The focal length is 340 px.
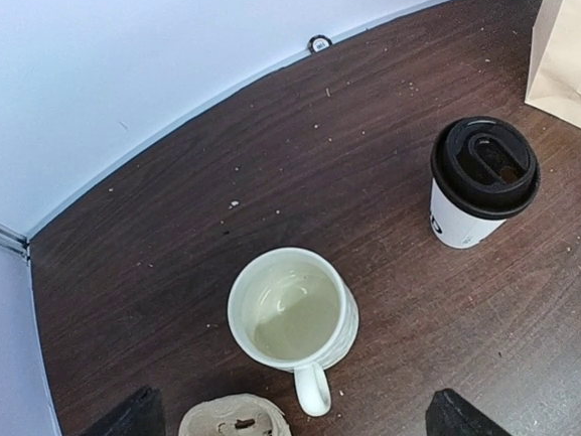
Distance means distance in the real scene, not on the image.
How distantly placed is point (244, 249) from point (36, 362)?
38.6 centimetres

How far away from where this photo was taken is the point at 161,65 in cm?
41.9

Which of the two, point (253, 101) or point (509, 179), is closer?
point (509, 179)

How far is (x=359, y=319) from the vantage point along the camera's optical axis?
0.305 m

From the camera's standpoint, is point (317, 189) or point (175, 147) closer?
point (317, 189)

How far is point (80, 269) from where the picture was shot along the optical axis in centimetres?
41.2

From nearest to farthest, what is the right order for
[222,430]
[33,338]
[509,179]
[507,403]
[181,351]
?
[509,179]
[507,403]
[222,430]
[181,351]
[33,338]

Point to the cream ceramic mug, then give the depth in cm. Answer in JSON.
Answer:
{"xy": [293, 315], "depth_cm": 31.3}

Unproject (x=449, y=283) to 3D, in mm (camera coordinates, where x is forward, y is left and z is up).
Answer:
(298, -153, -62)

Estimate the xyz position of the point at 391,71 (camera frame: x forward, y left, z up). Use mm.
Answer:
(427, -138, 203)

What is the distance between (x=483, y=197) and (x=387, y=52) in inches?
13.06

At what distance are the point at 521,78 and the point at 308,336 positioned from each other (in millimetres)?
447

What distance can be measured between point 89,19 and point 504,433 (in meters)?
0.490

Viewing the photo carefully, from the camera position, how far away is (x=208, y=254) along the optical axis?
372mm

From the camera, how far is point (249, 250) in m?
0.362

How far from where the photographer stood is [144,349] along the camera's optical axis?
340 millimetres

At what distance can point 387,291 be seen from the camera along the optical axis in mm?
310

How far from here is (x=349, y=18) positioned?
1.612 ft
